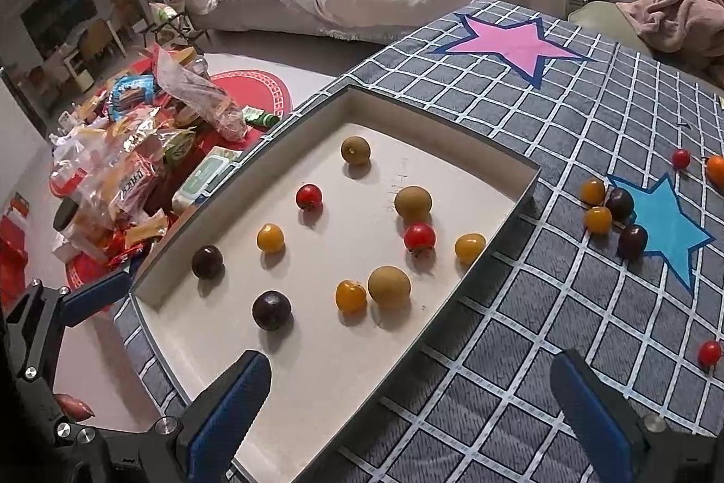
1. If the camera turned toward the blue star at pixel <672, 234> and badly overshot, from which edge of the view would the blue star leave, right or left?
left
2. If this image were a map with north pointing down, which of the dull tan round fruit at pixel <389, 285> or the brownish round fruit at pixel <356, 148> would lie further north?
the dull tan round fruit
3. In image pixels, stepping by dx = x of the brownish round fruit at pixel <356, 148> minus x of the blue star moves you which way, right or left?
left
